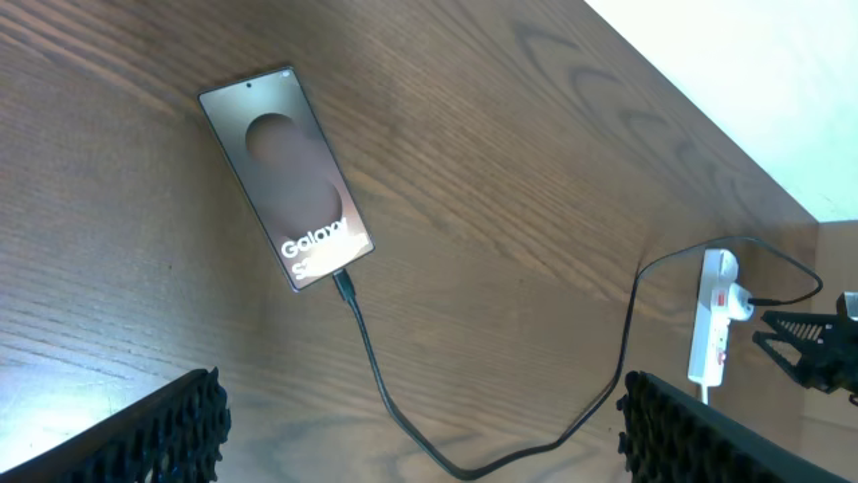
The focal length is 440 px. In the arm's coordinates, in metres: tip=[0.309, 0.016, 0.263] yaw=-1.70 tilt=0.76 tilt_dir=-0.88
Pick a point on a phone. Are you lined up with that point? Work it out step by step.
Phone: pixel (258, 109)
Where the gripper would land if it went straight down: (234, 307)
Gap right in the picture ≈ 0.010 m
Gap up in the picture ≈ 0.150 m
Picture right, in the arm's axes = (cos(yaw), sin(yaw)) = (cos(-1.70), sin(-1.70)) = (-0.129, -0.992)
Picture up, in the arm's axes = (-sin(yaw), cos(yaw)) = (0.992, -0.129)
Move = gap right × picture right + gap up × picture up = 0.010 × (-0.129, -0.992) + 0.150 × (0.992, -0.129) = (0.148, -0.029) m
Goal = tip + move = (0.309, 0.016) + (0.148, -0.029) = (0.457, -0.013) m
Length of the move = √(0.148² + (-0.029)²) = 0.151 m
Lined up (within 0.02 m)? 0.151 ≥ 0.02, so no
